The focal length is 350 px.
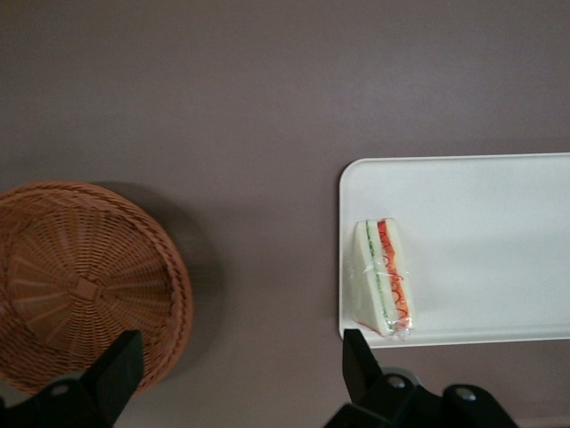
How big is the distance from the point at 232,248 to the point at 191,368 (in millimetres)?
193

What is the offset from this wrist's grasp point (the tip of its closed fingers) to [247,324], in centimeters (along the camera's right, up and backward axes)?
(-4.5, -9.7, -32.5)

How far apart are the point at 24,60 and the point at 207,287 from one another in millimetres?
355

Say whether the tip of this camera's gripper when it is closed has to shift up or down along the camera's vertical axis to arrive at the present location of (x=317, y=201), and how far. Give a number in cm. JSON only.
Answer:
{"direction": "up", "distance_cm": 7.6}

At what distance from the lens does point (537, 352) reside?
50.8cm

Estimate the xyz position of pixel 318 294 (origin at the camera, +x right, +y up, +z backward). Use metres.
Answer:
(0.043, -0.106, -0.483)

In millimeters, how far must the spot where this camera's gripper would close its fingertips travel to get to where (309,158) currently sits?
312

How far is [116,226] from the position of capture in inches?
17.20

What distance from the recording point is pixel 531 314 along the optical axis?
494mm

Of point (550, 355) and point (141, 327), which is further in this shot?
point (550, 355)

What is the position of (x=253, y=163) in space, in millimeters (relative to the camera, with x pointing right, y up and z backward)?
(-44, 71, -443)

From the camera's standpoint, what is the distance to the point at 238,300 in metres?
0.481

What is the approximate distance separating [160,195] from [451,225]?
388 mm

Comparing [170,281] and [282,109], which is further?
[170,281]

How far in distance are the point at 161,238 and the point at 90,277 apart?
13.3 centimetres

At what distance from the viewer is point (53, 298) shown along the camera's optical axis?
18.05 inches

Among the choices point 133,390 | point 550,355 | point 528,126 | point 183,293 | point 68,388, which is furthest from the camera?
point 550,355

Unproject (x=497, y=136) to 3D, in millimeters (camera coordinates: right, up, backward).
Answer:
(271, 106, -443)

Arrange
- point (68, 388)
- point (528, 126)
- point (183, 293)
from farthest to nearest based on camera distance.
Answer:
point (528, 126) > point (183, 293) > point (68, 388)

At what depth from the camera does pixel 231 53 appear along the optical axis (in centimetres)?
41.6

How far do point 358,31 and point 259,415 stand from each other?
21.61 inches

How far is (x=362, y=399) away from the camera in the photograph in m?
0.098

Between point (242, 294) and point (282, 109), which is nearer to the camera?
point (282, 109)

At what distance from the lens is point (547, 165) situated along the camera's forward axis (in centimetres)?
45.0

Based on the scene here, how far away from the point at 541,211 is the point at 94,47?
1.995ft

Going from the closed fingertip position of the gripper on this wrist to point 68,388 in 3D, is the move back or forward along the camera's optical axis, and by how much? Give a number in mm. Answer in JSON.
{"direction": "back", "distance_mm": 60}

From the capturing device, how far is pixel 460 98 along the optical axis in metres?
0.432
